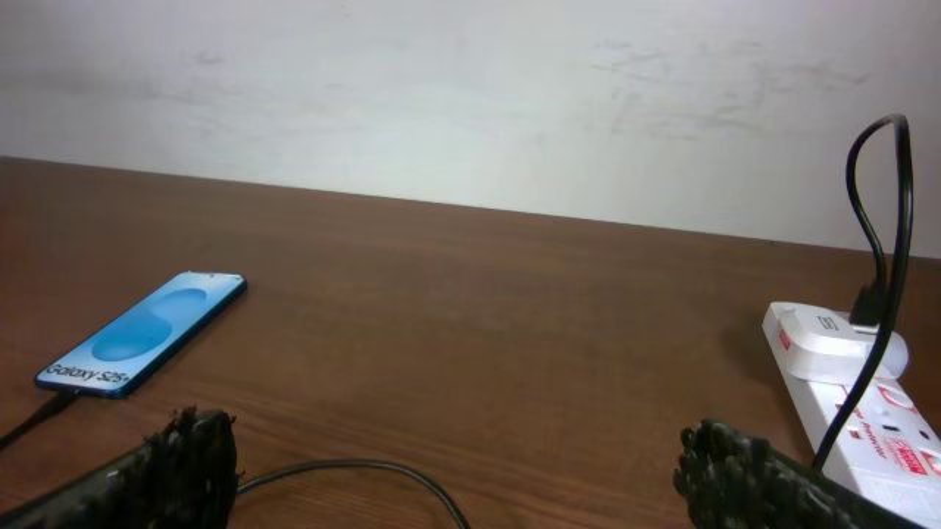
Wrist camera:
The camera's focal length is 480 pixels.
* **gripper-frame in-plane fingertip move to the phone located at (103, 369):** 266 mm to the left and 143 mm down
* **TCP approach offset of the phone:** 208 mm
